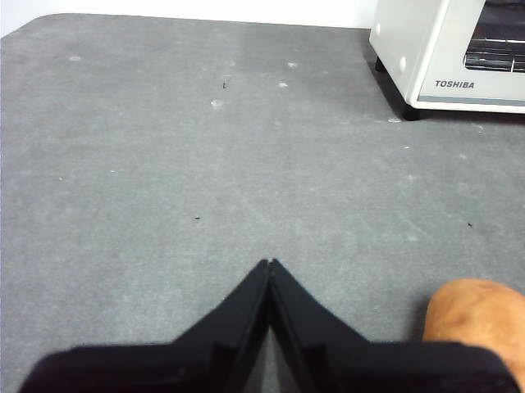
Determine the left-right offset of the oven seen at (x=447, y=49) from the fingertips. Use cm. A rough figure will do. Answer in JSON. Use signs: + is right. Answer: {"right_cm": 17}
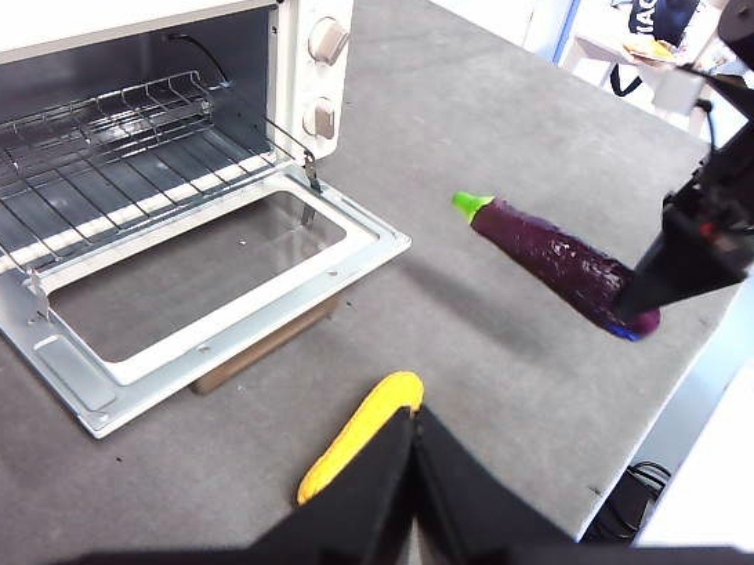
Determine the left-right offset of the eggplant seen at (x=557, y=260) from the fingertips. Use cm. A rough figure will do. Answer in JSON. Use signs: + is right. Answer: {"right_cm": 10}
